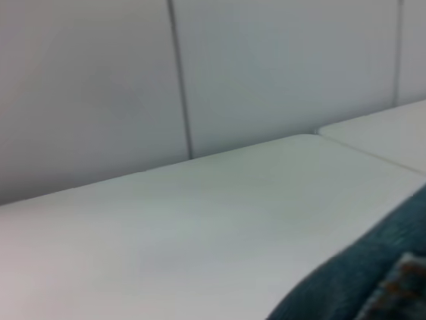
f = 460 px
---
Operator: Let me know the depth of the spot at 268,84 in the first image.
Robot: Around 67.0 cm.
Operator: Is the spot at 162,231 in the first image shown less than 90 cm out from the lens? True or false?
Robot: True
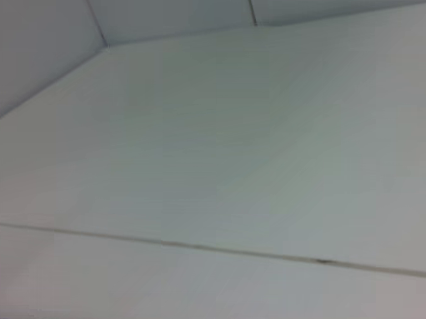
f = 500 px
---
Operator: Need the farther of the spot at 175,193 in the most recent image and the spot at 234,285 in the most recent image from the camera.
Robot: The spot at 175,193 in the most recent image is more distant.
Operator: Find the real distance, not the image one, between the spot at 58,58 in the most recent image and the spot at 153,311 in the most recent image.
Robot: It comes to 70.2 cm.
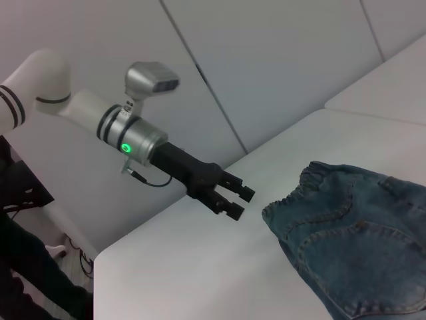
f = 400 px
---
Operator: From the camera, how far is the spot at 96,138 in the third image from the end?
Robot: The camera is 59.1 cm from the spot at 96,138 in the third image from the end.
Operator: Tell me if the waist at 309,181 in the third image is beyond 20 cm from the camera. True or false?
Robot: True
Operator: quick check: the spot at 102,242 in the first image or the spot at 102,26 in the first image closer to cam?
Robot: The spot at 102,242 in the first image.
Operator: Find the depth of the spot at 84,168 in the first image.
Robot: Depth: 60.0 cm.
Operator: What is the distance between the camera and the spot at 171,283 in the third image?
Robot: 61.9 cm, roughly.
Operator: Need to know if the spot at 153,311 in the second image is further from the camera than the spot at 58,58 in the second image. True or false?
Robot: False
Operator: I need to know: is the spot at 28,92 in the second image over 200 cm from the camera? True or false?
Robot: False
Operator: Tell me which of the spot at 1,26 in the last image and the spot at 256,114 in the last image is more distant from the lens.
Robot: The spot at 256,114 in the last image sits farther back.
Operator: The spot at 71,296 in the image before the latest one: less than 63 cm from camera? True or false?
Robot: True
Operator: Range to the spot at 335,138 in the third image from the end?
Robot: About 68.9 cm.
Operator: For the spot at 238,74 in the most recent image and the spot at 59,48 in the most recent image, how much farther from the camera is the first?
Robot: That's about 11.8 cm.
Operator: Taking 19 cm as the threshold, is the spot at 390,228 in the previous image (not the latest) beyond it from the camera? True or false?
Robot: True
